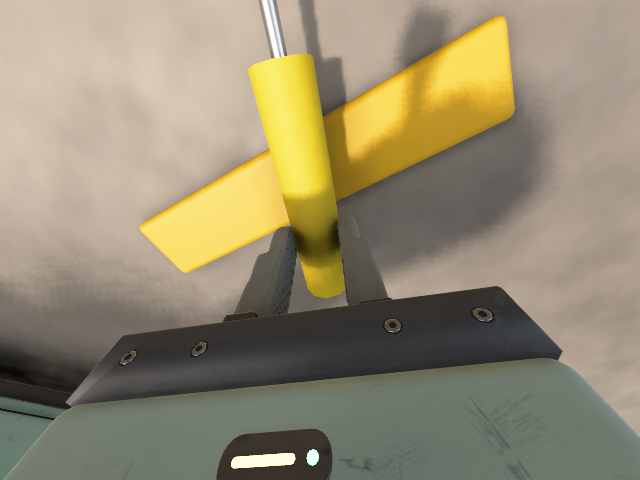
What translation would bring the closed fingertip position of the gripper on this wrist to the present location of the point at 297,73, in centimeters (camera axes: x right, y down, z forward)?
(-0.8, -7.0, -5.0)

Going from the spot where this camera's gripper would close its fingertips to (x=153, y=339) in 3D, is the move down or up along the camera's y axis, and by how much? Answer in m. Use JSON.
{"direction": "down", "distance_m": 0.032}

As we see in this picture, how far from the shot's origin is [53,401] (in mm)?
284

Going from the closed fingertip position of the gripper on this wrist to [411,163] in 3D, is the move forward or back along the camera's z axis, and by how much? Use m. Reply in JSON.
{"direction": "forward", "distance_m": 0.020}

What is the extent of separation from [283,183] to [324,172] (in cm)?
2.4

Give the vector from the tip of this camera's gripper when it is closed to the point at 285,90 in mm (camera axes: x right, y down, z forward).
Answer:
(-13, -63, -48)

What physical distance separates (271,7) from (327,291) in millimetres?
151

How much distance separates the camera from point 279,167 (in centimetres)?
12.6

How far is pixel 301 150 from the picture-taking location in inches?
4.63

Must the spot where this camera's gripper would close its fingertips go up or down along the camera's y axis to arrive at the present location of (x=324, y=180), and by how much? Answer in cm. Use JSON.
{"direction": "up", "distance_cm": 3.0}

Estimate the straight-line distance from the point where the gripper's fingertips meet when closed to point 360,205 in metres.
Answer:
0.067

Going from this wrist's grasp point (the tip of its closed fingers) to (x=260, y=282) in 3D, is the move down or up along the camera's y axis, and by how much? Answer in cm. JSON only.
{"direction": "down", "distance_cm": 2.2}

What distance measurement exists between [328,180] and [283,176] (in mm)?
25

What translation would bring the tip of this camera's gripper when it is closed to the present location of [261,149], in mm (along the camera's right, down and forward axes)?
(-43, -66, 27)

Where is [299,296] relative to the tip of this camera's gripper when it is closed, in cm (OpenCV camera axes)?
(-2.0, 6.5, 10.4)

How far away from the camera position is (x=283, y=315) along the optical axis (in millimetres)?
67

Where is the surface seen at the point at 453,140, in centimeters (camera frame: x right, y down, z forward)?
(9.3, -7.0, 16.4)

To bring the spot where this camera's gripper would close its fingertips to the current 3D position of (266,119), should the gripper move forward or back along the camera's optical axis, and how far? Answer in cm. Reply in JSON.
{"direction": "back", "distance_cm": 3.8}

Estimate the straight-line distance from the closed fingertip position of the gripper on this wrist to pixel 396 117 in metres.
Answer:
0.095

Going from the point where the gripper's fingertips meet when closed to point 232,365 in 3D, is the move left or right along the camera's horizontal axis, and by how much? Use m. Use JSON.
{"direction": "left", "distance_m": 0.019}
